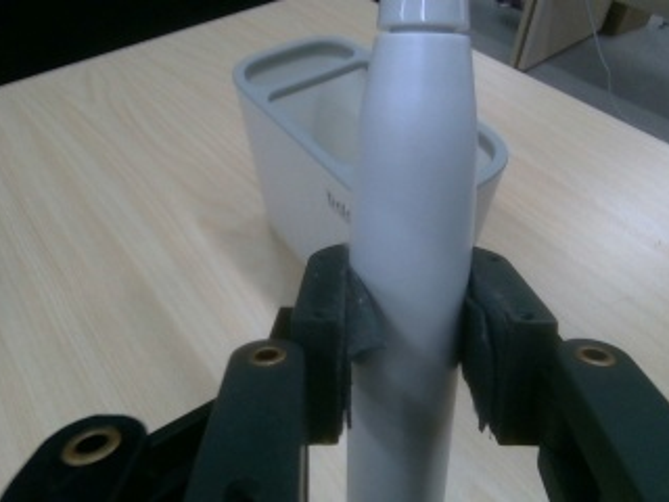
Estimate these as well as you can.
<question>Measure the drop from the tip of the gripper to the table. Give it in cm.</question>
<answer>15.0 centimetres</answer>
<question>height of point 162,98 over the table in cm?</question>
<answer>0.0 centimetres</answer>
